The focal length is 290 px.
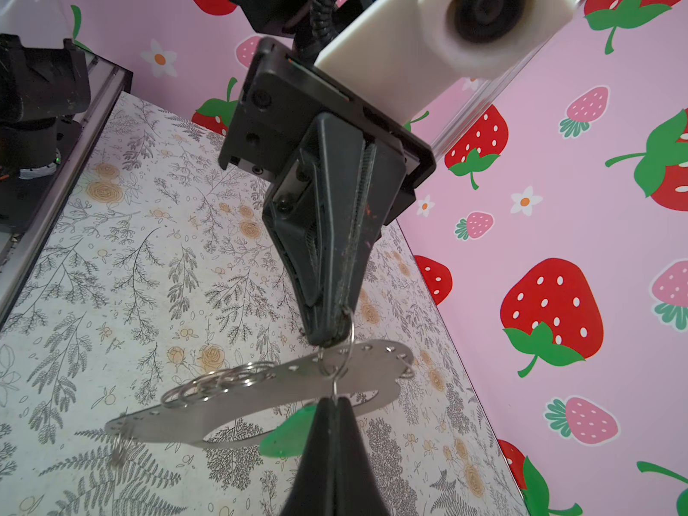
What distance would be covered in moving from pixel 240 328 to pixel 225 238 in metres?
0.146

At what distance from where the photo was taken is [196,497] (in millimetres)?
260

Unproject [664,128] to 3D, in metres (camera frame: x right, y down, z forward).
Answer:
(0.538, -0.205, 0.500)

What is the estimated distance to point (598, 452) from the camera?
0.486 metres

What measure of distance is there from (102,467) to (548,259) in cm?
72.3

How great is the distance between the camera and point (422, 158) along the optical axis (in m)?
0.159

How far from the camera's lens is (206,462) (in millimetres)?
279

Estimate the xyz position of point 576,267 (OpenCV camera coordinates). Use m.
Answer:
(0.434, 0.015, 0.556)

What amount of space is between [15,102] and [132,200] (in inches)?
6.09

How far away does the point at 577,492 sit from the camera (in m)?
0.493

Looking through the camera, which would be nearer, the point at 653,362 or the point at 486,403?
the point at 653,362

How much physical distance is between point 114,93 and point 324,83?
57.7cm

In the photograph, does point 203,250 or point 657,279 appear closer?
point 203,250

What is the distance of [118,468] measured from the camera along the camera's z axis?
241 millimetres

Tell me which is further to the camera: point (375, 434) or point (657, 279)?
point (657, 279)

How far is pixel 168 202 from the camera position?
427mm

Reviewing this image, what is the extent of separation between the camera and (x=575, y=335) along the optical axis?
1.767 feet

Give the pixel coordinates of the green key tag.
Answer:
(286,435)
